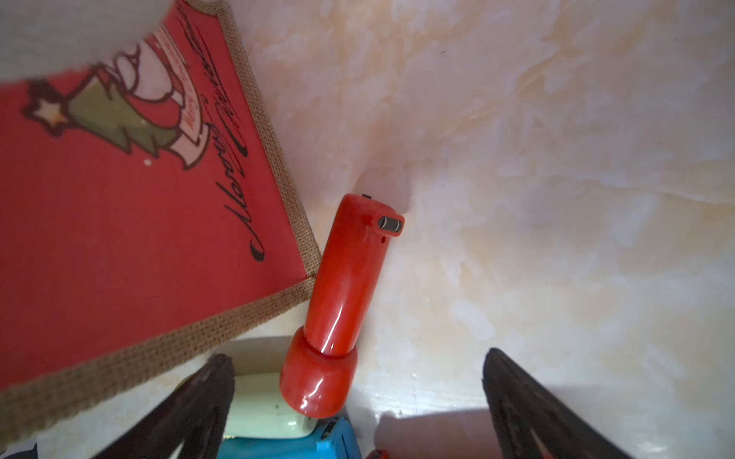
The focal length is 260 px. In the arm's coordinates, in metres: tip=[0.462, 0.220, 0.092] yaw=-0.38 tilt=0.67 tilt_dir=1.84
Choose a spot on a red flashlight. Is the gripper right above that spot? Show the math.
Red flashlight: pixel (317, 373)
Spot straight below the gripper: (412, 311)
Gap right in the picture ~ -0.045 m
Gap up in the picture ~ -0.030 m
Picture right, in the arm's axes = (cos(yaw), sin(yaw)) = (cos(-0.38), sin(-0.38)) = (0.929, -0.371)
Picture up, in the arm's axes = (-sin(yaw), cos(yaw)) = (0.371, 0.929)
Move = gap right * picture right + gap up * picture up = -0.045 * (0.929, -0.371) + (-0.030) * (0.371, 0.929) = (-0.053, -0.011) m
New position = tip + move = (0.462, 0.220) + (-0.053, -0.011) = (0.409, 0.209) m
Distance to move = sqrt((-0.053)**2 + (-0.011)**2) = 0.054 m
Lined up (within 0.02 m)? 0.054 >= 0.02, so no
